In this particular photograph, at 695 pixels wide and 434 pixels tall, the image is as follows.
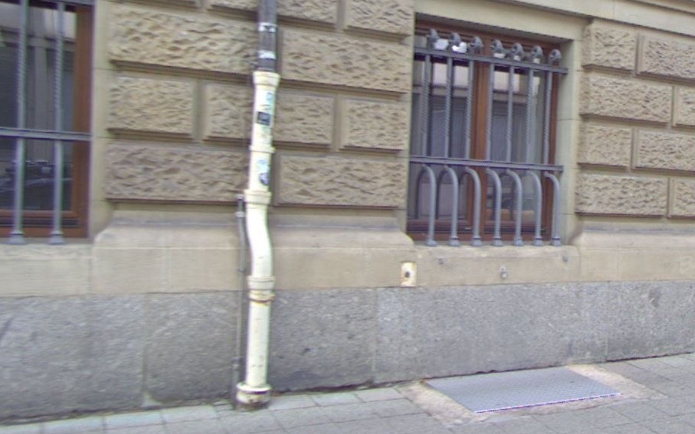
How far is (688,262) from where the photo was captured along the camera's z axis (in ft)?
20.4

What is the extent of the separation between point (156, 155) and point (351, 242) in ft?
4.34

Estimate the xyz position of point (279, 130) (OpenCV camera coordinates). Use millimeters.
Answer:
(-425, -537, 4994)

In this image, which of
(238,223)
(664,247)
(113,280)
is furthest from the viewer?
(664,247)

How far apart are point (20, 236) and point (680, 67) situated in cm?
514

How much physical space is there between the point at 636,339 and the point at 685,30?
268cm

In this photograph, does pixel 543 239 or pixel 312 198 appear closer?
pixel 312 198

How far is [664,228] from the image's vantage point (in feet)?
20.4

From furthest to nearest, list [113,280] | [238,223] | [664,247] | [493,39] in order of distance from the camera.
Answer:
[664,247]
[493,39]
[238,223]
[113,280]

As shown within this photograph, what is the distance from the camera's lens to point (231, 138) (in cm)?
497

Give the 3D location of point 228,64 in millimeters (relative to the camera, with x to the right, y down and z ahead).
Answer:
(-727, -919, 4891)

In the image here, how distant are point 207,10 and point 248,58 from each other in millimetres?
360

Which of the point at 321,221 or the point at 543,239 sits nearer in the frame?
the point at 321,221

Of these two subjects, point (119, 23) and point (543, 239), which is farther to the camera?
point (543, 239)

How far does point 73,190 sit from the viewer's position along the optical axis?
4968mm

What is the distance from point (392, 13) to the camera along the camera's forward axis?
205 inches

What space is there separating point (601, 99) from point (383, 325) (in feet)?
8.37

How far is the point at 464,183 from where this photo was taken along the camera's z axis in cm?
591

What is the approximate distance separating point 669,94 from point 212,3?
3.85 metres

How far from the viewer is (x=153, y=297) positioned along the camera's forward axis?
4.72m

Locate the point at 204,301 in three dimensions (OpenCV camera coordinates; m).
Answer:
(-0.85, 0.50, 4.82)

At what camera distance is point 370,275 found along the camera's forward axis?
5.18m

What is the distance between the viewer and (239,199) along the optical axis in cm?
495
